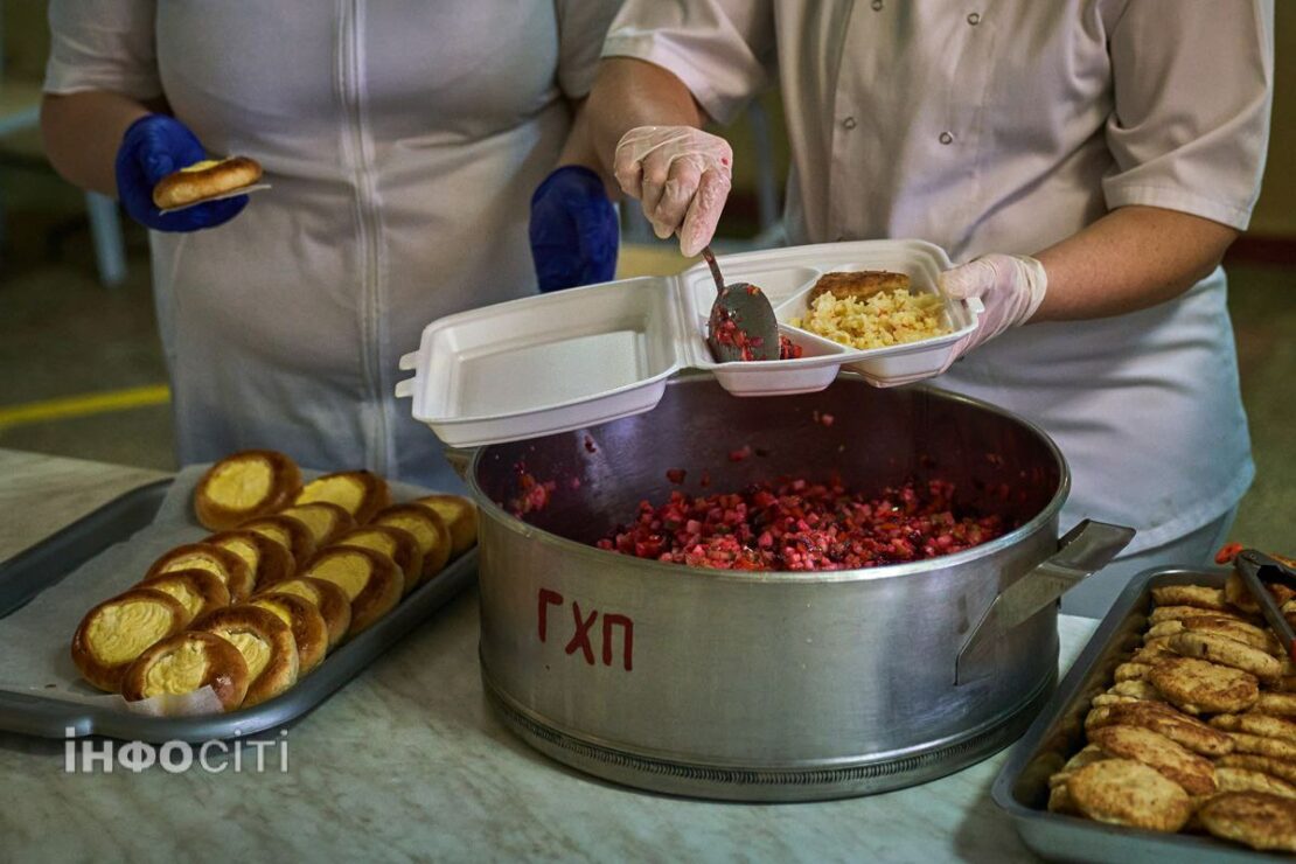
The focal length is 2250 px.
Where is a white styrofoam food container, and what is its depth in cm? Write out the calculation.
Location: (650, 343)
Edge pixels: (397, 390), (977, 302)
Apparent size = sqrt((977 - 397)^2 + (390 - 302)^2) = 587 px
Actual size: about 42.4 cm
Depth = focal length * actual size / apparent size = 2250 * 42.4 / 587 = 162.5 cm
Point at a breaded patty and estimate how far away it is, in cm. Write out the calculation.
Location: (1164, 725)
Edge pixels: (1094, 709), (1233, 743)
Apparent size = sqrt((1233 - 1094)^2 + (743 - 709)^2) = 143 px
Actual size: about 9.3 cm
Depth = focal length * actual size / apparent size = 2250 * 9.3 / 143 = 146.3 cm
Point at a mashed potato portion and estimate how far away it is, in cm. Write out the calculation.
Location: (875, 319)
Edge pixels: (792, 321), (943, 316)
Apparent size = sqrt((943 - 792)^2 + (321 - 316)^2) = 151 px
Actual size: about 10.9 cm
Depth = focal length * actual size / apparent size = 2250 * 10.9 / 151 = 162.4 cm
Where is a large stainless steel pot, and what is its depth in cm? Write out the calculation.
Location: (765, 629)
Edge pixels: (485, 619), (1128, 536)
Apparent size = sqrt((1128 - 485)^2 + (619 - 536)^2) = 648 px
Actual size: about 43.4 cm
Depth = focal length * actual size / apparent size = 2250 * 43.4 / 648 = 150.7 cm
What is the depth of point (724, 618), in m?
1.455
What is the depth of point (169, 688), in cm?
158.1
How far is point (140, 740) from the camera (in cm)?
156.8
